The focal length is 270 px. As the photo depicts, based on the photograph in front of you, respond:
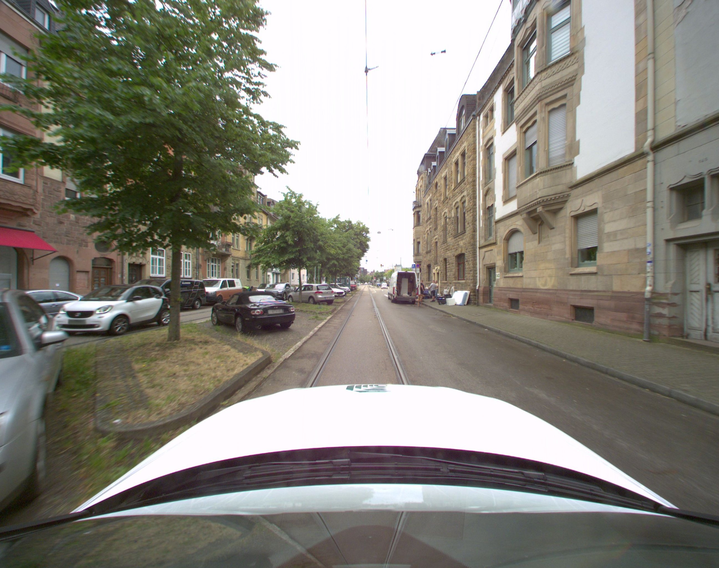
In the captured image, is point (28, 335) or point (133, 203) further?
point (133, 203)

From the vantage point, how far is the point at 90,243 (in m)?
14.6

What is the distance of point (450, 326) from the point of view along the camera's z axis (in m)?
10.2

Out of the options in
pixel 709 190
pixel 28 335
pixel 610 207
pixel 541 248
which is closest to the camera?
pixel 28 335

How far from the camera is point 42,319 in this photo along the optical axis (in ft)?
11.8

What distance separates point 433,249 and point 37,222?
86.7 feet

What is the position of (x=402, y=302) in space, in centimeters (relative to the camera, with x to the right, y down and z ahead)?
(313, 165, 2211)

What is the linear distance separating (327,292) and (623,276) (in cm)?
1470

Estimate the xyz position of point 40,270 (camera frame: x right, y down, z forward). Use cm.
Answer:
(-1491, -53, 1239)

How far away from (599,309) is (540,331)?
1694 mm

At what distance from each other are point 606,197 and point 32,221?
22.3 metres

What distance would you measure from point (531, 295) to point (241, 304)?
36.7 ft

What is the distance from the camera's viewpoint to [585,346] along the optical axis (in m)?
6.49

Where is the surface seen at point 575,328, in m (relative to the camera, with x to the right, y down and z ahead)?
(6.64, 1.44, 8.47)

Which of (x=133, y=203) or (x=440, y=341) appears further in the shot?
(x=440, y=341)

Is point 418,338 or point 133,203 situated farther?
point 418,338

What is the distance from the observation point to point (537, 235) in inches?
432

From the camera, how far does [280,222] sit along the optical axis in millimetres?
15440

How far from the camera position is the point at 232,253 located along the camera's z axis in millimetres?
30056

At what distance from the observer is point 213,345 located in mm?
5534

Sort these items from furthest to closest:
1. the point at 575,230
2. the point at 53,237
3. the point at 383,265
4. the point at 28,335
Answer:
the point at 383,265 > the point at 53,237 > the point at 575,230 > the point at 28,335

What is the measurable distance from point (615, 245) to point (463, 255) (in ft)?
39.6

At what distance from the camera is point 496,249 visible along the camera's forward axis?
47.5 feet
